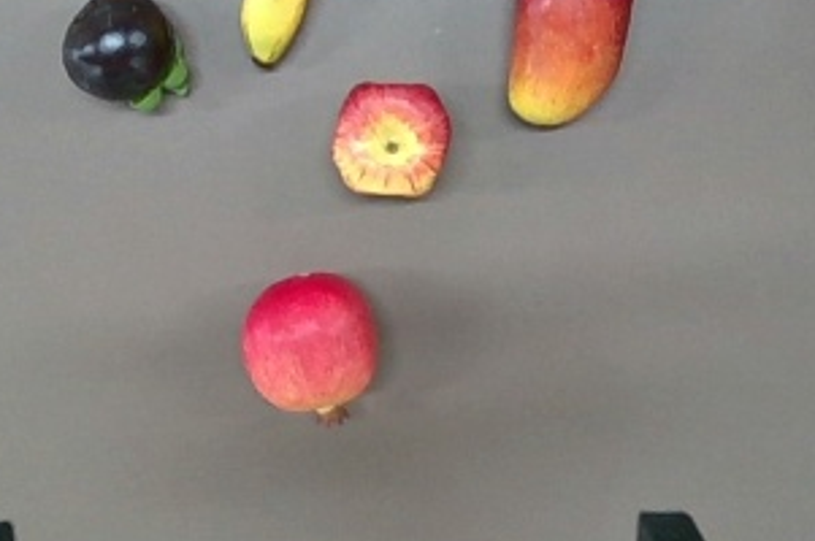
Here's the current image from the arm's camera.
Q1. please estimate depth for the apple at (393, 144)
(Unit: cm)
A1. 56.3 cm

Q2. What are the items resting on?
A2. They are on a plain, grayish-brown surface.

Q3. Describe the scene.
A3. Several fruits or fruit-like items are spread out on a plain surface, including what look like a pomegranate, an apple, a mango and the tip of a banana. A dark, shiny round item with green leafy parts is at the upper left. Dark gripper tips show at the bottom corners.

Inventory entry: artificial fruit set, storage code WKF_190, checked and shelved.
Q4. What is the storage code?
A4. WKF_190

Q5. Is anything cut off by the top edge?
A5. Yes, some of the items run past the top edge of the photo.

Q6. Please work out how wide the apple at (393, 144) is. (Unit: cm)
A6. 6.1 cm

